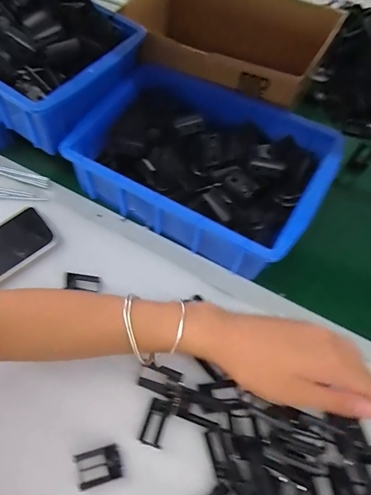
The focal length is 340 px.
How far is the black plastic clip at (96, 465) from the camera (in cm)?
32.4
